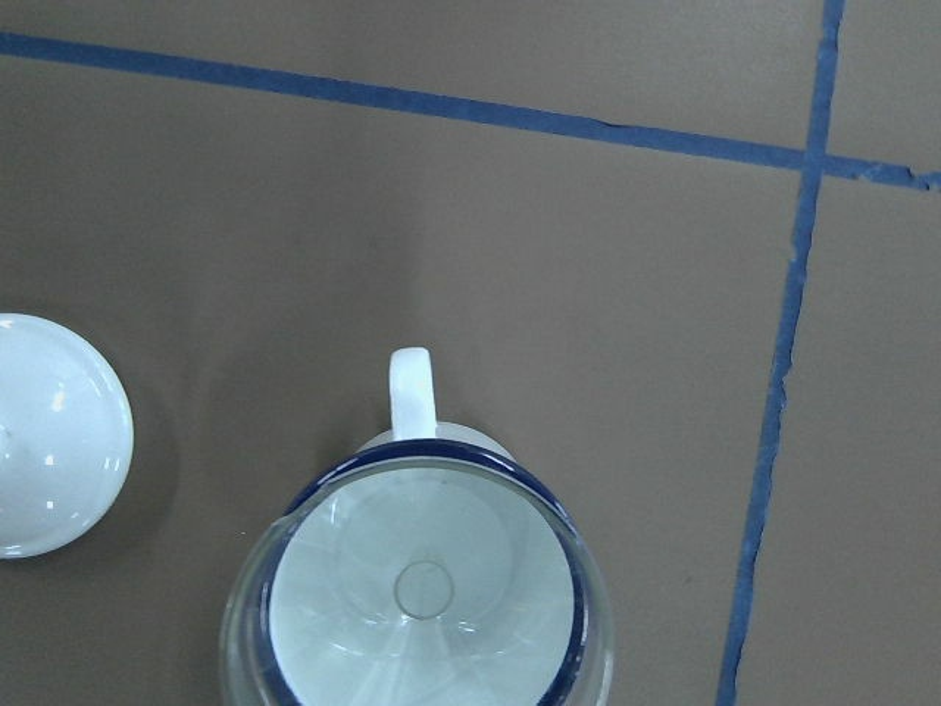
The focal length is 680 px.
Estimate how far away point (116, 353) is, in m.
0.31
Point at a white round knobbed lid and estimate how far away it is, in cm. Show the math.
Pixel: (66, 430)
Edges: (66, 328), (66, 543)
Apparent span = 543 − 328 = 215 px
Physical span ≈ 9.7 cm
Depth = focal length × physical span ÷ apparent span = 680 × 9.7 ÷ 215 = 30.7 cm
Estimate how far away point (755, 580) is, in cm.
32.6
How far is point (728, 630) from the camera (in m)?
0.33
